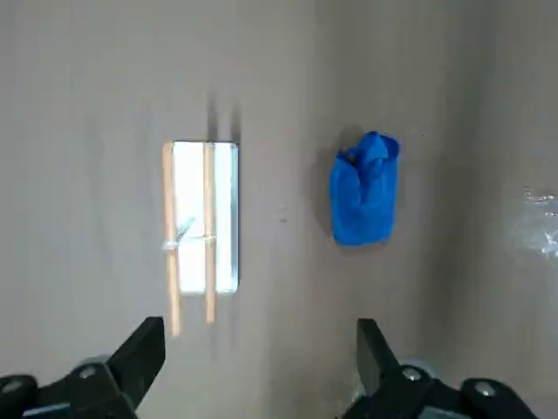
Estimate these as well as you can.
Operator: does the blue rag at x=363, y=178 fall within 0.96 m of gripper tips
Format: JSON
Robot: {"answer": true}
